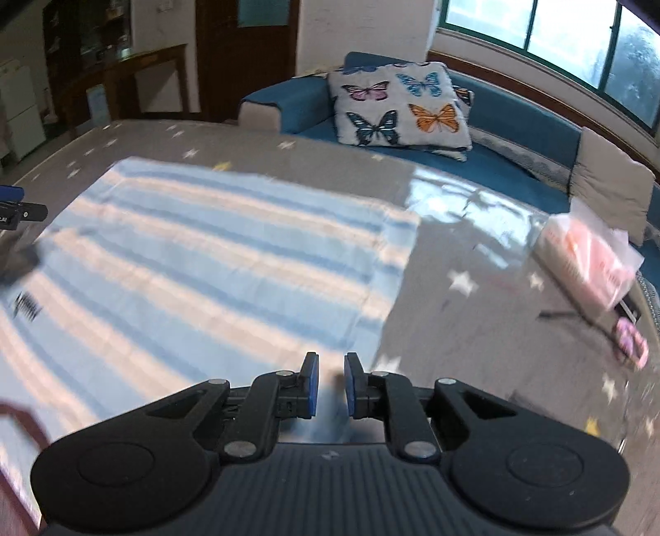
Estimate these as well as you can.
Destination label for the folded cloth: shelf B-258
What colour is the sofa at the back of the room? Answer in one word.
Blue
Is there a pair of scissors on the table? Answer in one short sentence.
Yes, there is a pair of scissors on the table.
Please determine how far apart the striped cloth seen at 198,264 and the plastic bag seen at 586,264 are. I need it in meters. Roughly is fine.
~0.39 metres
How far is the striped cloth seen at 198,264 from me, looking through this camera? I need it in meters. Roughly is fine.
~0.25 metres
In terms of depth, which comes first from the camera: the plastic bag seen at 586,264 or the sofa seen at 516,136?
the plastic bag
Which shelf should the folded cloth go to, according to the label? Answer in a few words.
Shelf B-258
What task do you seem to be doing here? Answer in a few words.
Spreading or folding a cloth
